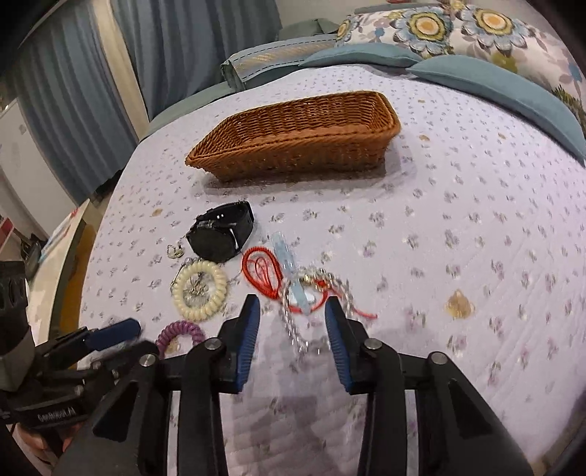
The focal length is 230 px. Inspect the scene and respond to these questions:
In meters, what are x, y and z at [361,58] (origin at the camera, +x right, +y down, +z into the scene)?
(0.272, -0.728, 0.625)

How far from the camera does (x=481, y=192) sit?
186mm

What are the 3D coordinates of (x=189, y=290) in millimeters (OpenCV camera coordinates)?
(-98, 45, 195)

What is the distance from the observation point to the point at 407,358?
7.1cm

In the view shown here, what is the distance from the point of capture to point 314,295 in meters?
0.166

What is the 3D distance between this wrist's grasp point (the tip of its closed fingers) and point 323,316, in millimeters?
34

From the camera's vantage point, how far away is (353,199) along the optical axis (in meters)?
0.230

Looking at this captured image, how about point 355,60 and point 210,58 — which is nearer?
point 355,60

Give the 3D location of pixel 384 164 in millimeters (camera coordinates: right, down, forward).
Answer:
(118, -102, 260)

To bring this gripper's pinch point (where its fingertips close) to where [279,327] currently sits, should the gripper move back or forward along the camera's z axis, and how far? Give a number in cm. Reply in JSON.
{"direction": "forward", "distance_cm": 2.4}

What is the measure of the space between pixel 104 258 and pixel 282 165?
0.316 metres

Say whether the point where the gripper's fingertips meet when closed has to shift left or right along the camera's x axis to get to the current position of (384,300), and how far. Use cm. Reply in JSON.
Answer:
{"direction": "right", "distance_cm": 6.4}

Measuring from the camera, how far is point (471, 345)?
0.101 metres

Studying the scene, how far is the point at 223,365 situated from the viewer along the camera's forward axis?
6.9cm

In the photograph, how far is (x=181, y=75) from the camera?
1.563m

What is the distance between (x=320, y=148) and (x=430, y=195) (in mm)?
129

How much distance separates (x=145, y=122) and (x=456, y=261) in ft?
7.787

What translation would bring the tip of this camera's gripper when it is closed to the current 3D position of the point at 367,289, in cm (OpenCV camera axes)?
(5.5, -0.2, 2.8)

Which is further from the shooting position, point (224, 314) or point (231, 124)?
point (231, 124)

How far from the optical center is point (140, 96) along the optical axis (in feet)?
4.480

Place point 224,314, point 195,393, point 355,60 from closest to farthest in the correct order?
point 195,393 → point 224,314 → point 355,60

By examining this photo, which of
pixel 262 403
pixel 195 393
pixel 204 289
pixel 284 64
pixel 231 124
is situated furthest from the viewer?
pixel 284 64

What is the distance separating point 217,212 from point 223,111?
0.638 m

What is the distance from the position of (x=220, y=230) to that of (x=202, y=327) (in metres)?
0.086

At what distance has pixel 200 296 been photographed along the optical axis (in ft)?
0.617

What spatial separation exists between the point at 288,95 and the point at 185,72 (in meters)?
1.881

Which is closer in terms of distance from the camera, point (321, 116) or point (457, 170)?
point (457, 170)
